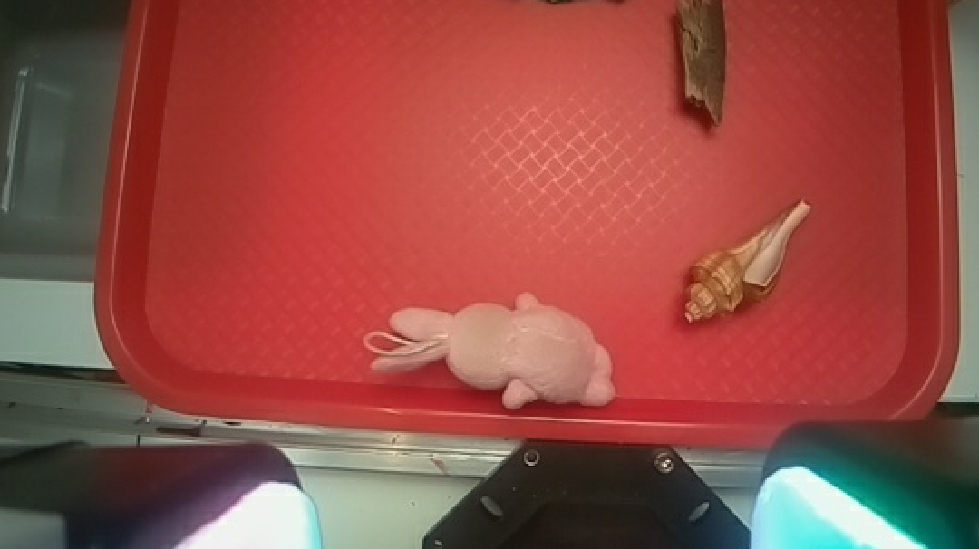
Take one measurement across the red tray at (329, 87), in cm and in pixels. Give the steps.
True size ≈ 41.9 cm
Opposite edges: (118, 111), (953, 156)
Size in pixels = √((953 - 118)² + (156 - 111)²) = 836 px
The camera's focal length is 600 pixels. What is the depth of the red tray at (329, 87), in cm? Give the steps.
Distance from the camera = focal length × true size / size in pixels = 600 × 41.9 / 836 = 30.1 cm
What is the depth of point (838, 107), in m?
0.303
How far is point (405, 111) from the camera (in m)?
0.305
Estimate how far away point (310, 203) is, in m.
0.301
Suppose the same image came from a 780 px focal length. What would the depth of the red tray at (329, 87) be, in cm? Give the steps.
Distance from the camera = focal length × true size / size in pixels = 780 × 41.9 / 836 = 39.1 cm
